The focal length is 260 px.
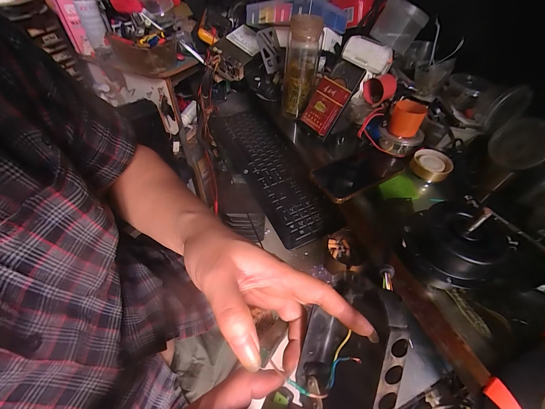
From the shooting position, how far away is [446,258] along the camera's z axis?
0.30 m

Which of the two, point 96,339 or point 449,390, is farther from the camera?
point 449,390

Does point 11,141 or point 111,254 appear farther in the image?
point 111,254

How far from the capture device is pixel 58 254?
0.753 ft

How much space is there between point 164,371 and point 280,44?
2.217 ft

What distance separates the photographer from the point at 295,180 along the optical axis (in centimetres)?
58.2

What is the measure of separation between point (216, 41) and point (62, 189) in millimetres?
650

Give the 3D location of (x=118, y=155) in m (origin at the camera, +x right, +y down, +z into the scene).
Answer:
(-0.184, -0.059, 0.306)

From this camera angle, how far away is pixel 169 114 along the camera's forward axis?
77.2cm

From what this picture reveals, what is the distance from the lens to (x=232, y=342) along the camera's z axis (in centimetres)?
17.3

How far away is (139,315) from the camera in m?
0.33

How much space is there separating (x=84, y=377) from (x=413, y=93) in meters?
0.66

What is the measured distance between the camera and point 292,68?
1.728 ft

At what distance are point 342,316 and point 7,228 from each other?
25.9cm

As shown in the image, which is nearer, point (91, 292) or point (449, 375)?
point (91, 292)

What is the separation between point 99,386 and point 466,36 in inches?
28.28

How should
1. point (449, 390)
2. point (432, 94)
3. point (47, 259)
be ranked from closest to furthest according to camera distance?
point (47, 259)
point (449, 390)
point (432, 94)

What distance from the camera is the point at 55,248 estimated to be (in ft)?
0.74

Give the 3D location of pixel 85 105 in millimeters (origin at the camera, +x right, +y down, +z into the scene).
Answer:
(-193, -102, 265)

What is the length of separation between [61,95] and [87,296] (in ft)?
0.63

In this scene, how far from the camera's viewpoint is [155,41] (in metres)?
0.59

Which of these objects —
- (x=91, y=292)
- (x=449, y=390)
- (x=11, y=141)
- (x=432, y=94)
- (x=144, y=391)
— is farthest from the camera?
(x=432, y=94)

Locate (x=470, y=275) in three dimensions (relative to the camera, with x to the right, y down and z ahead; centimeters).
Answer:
(22.7, 8.1, 29.4)
